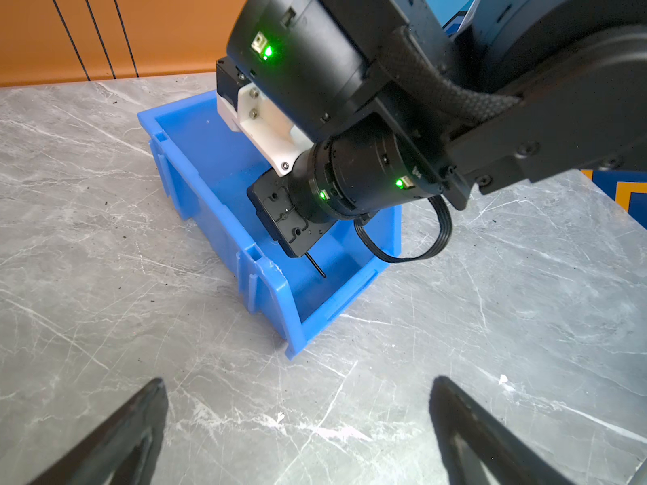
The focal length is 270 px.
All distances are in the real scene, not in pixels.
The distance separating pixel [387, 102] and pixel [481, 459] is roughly 12.1 centimetres.
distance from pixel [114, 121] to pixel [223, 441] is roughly 40.7 centimetres
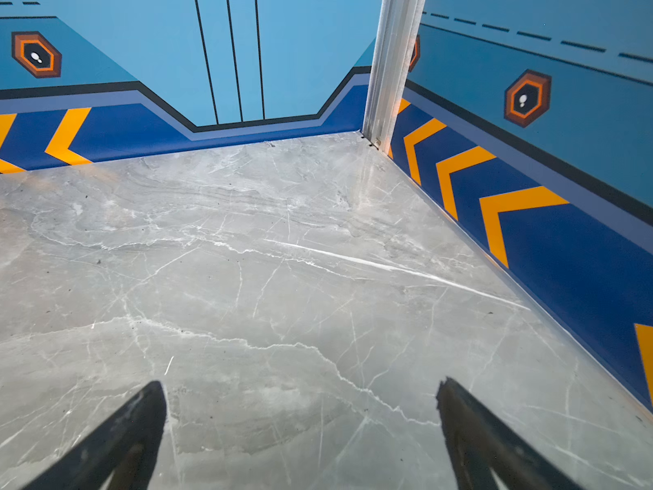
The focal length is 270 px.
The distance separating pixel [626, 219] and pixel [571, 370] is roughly 11.9 centimetres.
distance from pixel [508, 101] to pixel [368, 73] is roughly 22.9 centimetres
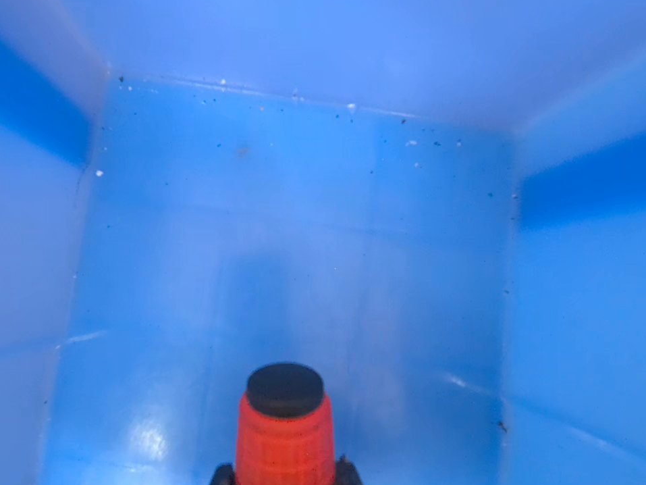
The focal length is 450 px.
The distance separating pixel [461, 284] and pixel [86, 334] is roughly 10.8 centimetres.
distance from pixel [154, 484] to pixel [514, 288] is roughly 11.4 centimetres
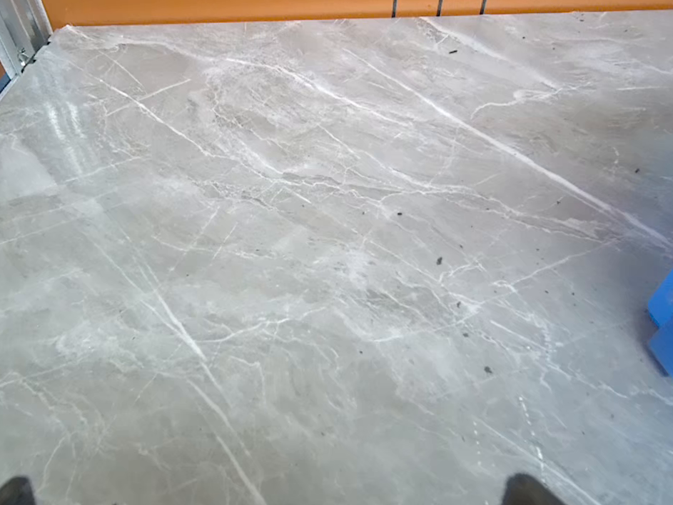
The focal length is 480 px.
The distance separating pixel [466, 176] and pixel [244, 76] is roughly 16.8 centimetres.
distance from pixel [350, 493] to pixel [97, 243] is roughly 16.5 centimetres
